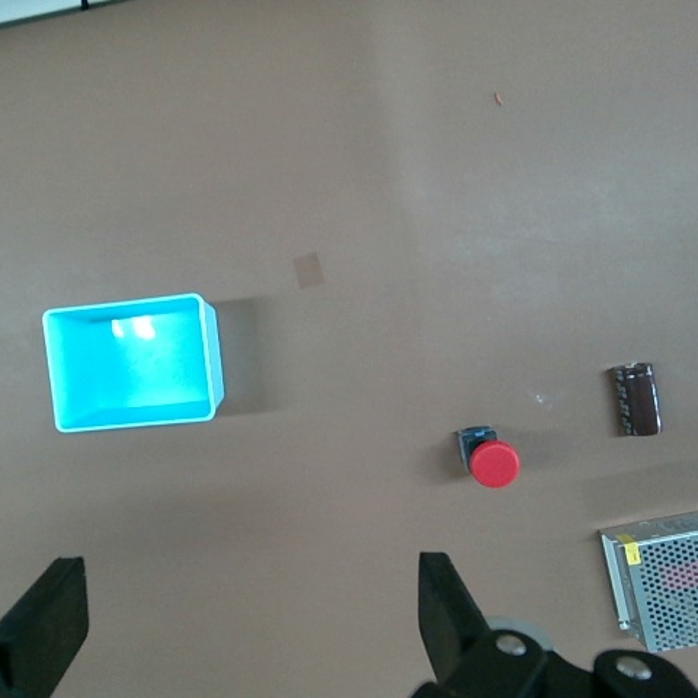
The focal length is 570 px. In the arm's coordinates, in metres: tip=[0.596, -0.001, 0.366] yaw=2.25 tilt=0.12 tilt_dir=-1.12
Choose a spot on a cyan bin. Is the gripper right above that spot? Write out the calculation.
Cyan bin: pixel (133, 365)
Where the gripper would land: (325, 395)
Error right in the picture ≈ -0.190 m
Error up in the picture ≈ 0.031 m
Picture right, in the arm's axes = (cos(yaw), sin(yaw)) = (cos(2.25), sin(2.25)) = (-0.628, 0.778)
Picture up, in the arm's axes = (-sin(yaw), cos(yaw)) = (-0.778, -0.628)
Move = error right × picture right + error up × picture up = -0.190 × (-0.628, 0.778) + 0.031 × (-0.778, -0.628) = (0.095, -0.167) m
Goal = tip + move = (0.596, -0.001) + (0.095, -0.167) = (0.691, -0.168) m
Distance to move = √(0.095² + (-0.167)²) = 0.192 m
Lined up (within 0.02 m)? 0.192 ≥ 0.02, so no
